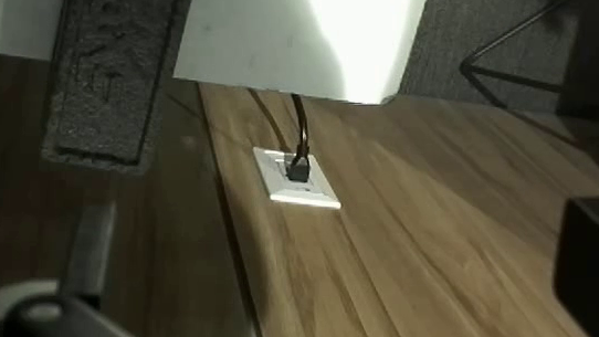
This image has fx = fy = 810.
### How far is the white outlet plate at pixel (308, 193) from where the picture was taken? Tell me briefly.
Around 1003 mm.

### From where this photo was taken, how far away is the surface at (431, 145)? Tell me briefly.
1283 mm or so.

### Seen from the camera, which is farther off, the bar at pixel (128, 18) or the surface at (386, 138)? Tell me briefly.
It would be the surface at (386, 138).

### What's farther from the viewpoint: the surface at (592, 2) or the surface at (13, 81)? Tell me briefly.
The surface at (592, 2) is deeper.

